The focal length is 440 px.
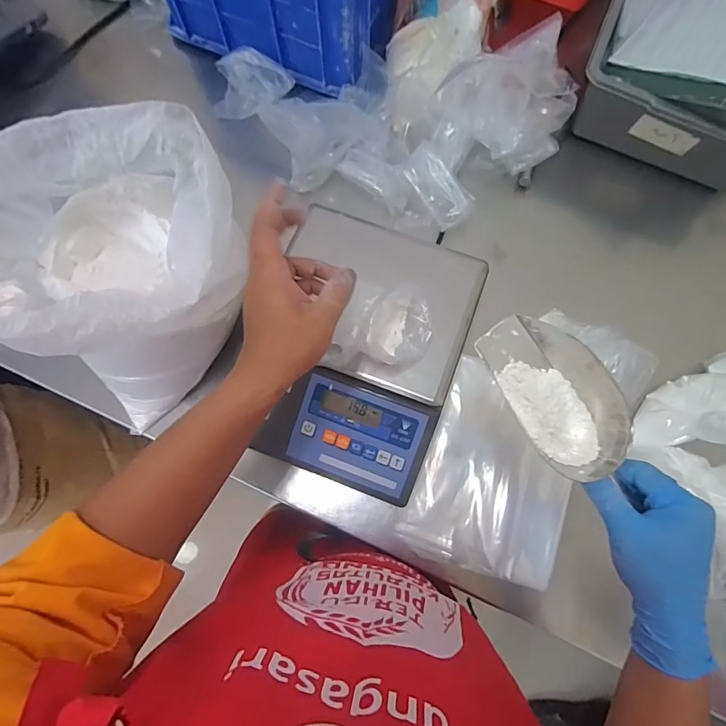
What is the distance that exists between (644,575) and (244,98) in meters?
0.804

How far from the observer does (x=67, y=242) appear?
46.5 centimetres

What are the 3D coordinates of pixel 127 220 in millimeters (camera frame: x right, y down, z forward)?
(-243, -150, 477)

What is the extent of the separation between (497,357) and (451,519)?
0.824ft

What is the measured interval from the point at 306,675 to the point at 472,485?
33.8cm

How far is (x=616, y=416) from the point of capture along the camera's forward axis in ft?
1.210

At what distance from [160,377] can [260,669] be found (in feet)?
1.226

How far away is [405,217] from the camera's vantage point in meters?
0.654

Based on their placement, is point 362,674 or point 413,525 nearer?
point 362,674

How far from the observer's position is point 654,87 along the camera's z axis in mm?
581

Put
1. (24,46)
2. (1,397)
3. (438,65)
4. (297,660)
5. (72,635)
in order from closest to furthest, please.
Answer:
(297,660)
(72,635)
(438,65)
(24,46)
(1,397)

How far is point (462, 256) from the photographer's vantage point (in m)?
0.569

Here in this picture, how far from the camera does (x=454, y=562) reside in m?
0.531

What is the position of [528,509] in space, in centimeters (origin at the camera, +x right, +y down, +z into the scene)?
(20.7, 18.1, 54.1)

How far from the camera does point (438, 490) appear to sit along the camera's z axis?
21.82 inches

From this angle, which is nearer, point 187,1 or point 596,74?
point 596,74

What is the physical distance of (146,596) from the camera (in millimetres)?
338

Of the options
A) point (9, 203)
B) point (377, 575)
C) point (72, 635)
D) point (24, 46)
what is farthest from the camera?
point (24, 46)

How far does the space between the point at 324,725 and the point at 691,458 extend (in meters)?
0.534

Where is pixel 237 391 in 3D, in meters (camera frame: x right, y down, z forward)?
(-0.097, 0.022, 0.355)

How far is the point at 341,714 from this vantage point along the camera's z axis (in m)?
0.235

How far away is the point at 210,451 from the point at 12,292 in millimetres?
212

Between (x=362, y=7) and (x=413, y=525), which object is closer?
(x=413, y=525)
